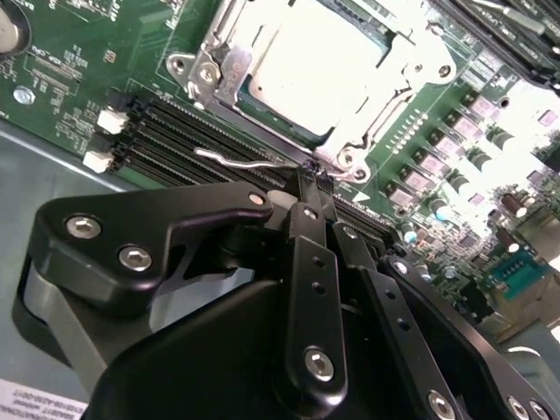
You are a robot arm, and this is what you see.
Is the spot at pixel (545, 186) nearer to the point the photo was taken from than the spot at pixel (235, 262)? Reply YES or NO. NO.
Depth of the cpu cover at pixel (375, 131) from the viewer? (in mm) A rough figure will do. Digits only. 156
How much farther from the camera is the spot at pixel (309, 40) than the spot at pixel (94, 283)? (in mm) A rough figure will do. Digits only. 69
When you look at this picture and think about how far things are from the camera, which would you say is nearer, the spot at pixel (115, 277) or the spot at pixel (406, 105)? spot at pixel (115, 277)
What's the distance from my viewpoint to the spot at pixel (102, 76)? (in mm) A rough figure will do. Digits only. 150
